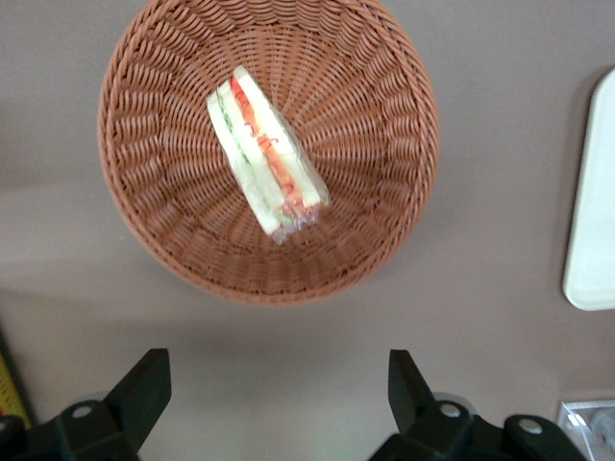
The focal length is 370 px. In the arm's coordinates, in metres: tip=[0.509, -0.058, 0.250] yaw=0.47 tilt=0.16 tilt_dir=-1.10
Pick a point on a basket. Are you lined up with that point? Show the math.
Basket: at (336, 64)
Spot straight below the gripper: (296, 210)
Error right in the image ≈ 0.038 m
Error up in the image ≈ 0.140 m
Image right, in the arm's axes = (cos(yaw), sin(yaw)) = (cos(0.47), sin(0.47)) = (0.892, 0.453)
Image up, in the arm's axes = (-sin(yaw), cos(yaw)) = (-0.453, 0.892)
Move = error right × image right + error up × image up = 0.038 × (0.892, 0.453) + 0.140 × (-0.453, 0.892) = (-0.030, 0.142) m
New position = tip + move = (0.509, -0.058) + (-0.030, 0.142) = (0.479, 0.084) m
Distance to move = √((-0.030)² + 0.142²) = 0.145 m
Lined up (within 0.02 m)? 0.145 ≥ 0.02, so no
